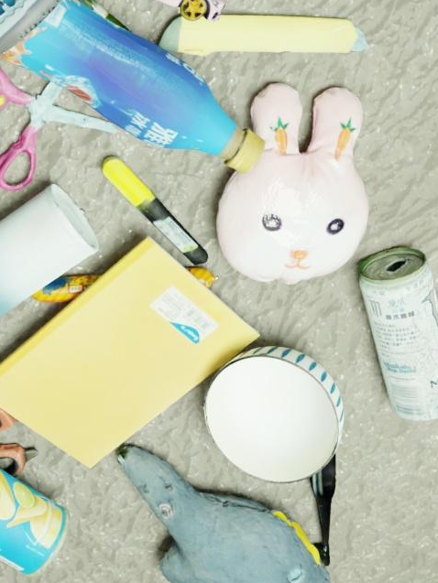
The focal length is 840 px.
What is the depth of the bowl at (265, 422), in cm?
72.6
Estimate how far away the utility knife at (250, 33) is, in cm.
62.9
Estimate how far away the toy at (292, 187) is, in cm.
66.4
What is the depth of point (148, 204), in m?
0.677
